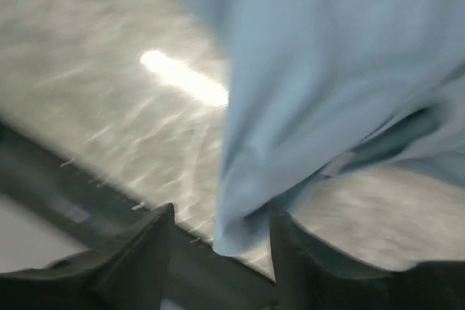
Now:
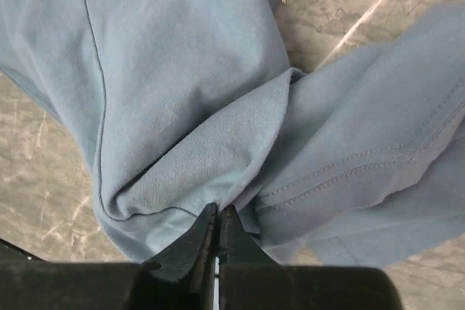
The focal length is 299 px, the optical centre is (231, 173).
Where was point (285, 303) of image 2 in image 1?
on the gripper
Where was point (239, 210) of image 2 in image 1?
moved
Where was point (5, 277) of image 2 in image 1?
on the gripper
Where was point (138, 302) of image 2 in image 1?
on the gripper
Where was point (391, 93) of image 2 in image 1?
out of view
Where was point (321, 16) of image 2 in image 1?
out of view
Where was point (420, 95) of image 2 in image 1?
out of view
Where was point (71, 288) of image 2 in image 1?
on the gripper
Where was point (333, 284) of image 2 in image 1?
on the gripper
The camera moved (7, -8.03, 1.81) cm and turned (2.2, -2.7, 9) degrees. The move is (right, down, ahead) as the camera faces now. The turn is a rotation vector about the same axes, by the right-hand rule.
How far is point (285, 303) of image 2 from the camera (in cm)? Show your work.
In image 1: it moves with the camera, so can't triangulate
Estimated depth ≈ 3.1 cm
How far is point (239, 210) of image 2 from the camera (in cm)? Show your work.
In image 1: it moved, so can't triangulate
Estimated depth ≈ 15.3 cm
